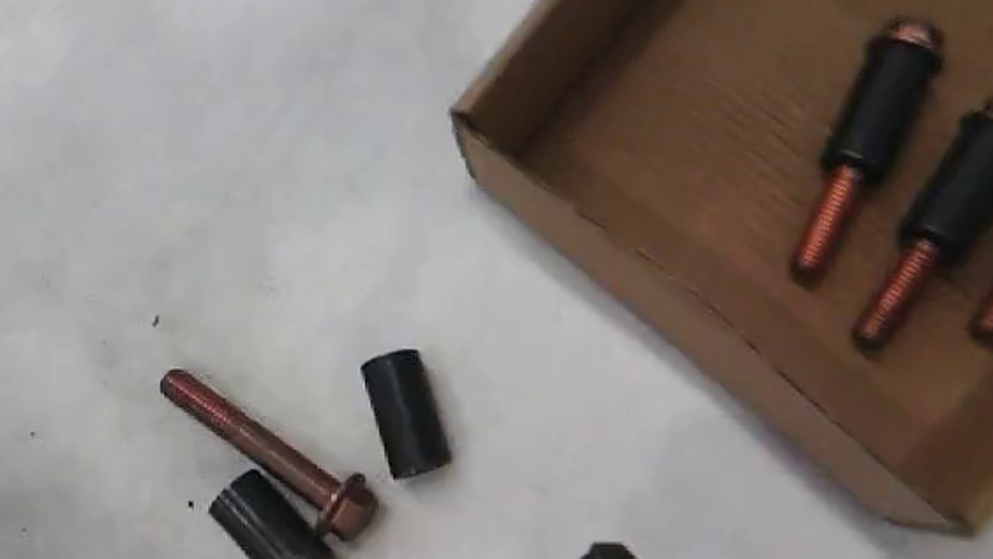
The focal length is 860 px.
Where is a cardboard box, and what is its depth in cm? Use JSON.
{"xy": [651, 117], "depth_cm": 27.7}
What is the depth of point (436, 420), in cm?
26.4
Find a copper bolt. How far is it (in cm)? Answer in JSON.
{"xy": [344, 501], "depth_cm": 26.0}
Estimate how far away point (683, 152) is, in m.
0.273
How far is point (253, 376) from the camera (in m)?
0.288
